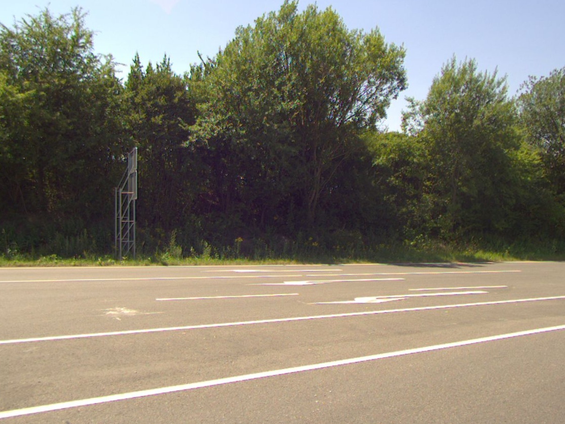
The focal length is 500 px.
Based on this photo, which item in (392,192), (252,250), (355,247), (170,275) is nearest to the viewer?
(170,275)

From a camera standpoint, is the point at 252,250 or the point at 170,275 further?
the point at 252,250

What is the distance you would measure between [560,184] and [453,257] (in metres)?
21.5

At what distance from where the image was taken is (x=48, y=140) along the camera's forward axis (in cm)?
2030

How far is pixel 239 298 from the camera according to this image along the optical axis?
9.46m

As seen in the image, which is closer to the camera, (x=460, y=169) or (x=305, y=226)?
(x=305, y=226)

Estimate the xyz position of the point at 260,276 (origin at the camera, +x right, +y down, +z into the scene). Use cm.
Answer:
(-60, 166, 1342)

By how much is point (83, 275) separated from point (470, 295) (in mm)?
9139

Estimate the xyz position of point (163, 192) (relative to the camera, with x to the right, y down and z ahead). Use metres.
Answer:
(-5.74, -0.91, 23.63)

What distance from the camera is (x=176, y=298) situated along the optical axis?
364 inches

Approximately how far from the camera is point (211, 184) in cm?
2474

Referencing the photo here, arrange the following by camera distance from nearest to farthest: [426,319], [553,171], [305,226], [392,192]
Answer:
1. [426,319]
2. [305,226]
3. [392,192]
4. [553,171]

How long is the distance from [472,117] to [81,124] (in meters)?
20.0

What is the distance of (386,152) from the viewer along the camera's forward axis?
29.0 meters

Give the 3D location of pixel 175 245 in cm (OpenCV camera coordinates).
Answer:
(-427, 127, 1960)

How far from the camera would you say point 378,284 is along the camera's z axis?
12.0 m

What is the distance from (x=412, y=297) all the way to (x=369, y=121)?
1557 cm

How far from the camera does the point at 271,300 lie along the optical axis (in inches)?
361

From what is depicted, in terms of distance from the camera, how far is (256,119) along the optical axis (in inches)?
923

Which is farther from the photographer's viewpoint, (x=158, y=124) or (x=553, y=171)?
(x=553, y=171)

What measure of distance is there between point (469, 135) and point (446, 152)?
1487mm

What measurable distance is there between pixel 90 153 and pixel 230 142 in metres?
6.09

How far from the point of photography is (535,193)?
114ft
